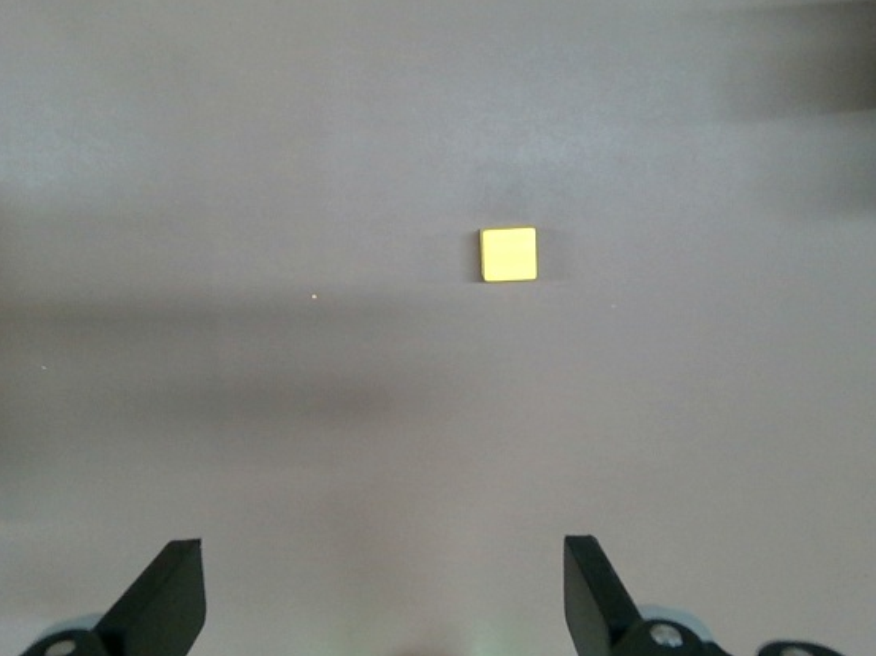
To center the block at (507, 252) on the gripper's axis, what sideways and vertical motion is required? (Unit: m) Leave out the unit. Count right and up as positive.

(0.093, 0.080)

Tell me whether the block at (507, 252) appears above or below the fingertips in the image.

above

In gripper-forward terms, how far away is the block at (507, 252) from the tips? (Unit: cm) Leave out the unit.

43.1

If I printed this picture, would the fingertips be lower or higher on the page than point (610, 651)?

higher

